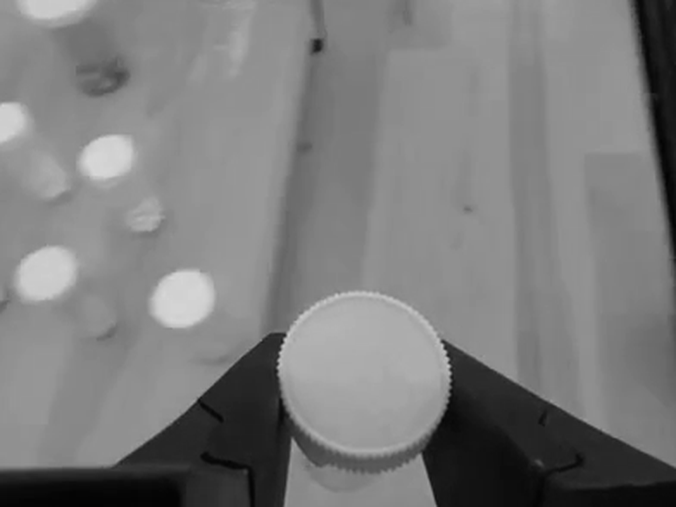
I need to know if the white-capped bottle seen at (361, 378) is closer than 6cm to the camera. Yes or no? No.
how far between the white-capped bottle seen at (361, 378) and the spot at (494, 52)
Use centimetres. 41.0
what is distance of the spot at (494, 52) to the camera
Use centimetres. 44.0
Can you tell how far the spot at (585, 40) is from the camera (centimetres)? 44.5
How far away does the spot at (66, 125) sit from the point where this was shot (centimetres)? 35.7
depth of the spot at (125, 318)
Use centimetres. 29.5
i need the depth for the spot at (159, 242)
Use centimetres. 31.6
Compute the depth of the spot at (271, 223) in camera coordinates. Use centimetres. 32.0
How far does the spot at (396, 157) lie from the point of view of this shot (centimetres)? 39.5
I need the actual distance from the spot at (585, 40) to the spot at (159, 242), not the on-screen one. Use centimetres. 35.6
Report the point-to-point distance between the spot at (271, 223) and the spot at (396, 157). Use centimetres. 11.9
